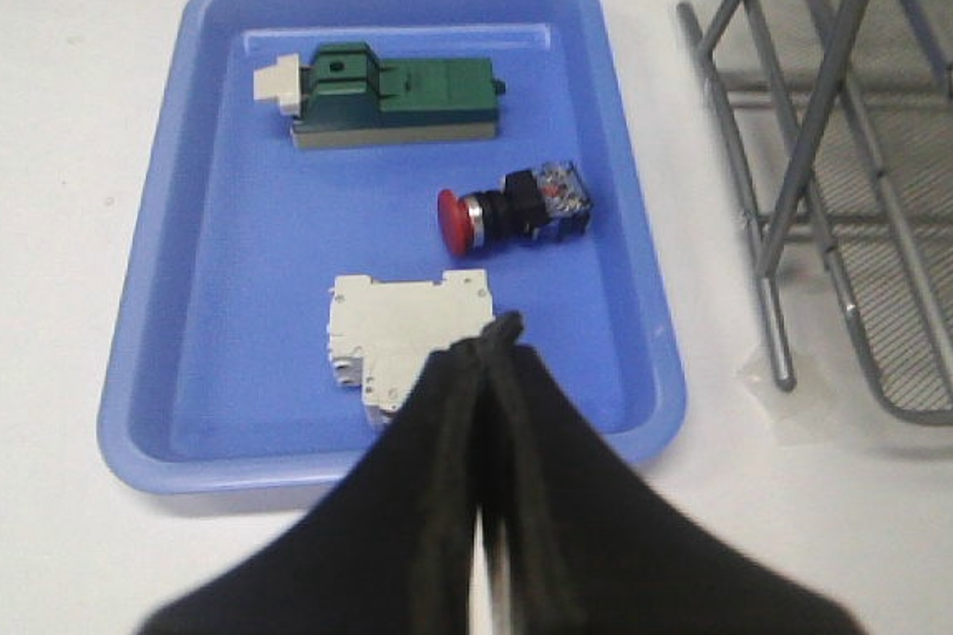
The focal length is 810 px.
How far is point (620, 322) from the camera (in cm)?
40.8
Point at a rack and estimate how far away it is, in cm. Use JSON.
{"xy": [882, 193], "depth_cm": 31.2}
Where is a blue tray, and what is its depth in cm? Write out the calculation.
Position in the image: (222, 398)
Endpoints: (135, 239), (643, 206)
Apparent span = √((643 − 135)² + (239 − 206)²) = 509 px
True span ≈ 25.9 cm
Distance = focal length × true span / apparent span = 810 × 25.9 / 509 = 41.2 cm
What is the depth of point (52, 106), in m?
0.499
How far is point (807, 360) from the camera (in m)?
0.415
